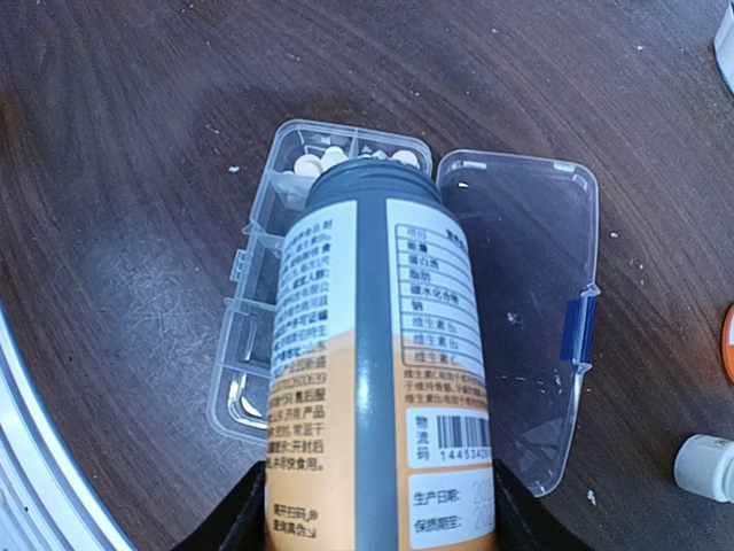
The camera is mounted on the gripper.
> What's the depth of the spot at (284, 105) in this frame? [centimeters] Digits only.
17
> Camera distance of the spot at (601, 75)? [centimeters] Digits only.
18
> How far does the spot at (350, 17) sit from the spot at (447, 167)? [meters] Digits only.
0.11
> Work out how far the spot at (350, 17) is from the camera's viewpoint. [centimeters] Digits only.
18
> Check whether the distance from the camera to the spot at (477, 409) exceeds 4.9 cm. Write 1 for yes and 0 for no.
1
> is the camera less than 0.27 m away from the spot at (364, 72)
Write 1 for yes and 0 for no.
1
